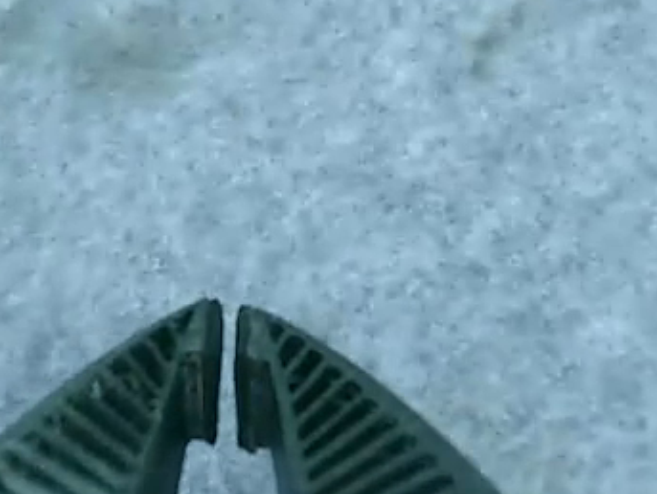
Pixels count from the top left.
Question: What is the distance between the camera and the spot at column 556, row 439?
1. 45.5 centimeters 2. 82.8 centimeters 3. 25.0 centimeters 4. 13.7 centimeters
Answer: 4.

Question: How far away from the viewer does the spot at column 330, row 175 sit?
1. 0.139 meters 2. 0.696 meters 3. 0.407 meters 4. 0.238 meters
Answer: 1.

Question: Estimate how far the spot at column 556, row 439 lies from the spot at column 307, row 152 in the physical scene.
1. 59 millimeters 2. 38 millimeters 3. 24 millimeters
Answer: 1.

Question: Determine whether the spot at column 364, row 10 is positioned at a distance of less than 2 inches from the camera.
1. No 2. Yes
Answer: 1.

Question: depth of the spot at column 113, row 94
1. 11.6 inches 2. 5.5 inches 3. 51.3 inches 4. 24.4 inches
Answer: 2.

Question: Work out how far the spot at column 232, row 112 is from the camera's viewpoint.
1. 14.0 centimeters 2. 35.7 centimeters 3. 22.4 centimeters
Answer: 1.

